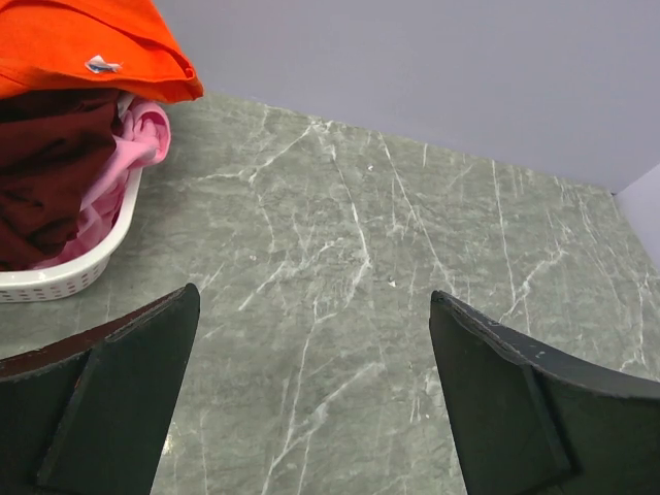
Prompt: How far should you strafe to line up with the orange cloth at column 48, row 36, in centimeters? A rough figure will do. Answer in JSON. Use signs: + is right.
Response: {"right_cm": -21}

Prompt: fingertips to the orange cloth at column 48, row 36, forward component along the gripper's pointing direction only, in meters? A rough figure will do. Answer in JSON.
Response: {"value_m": 0.23}

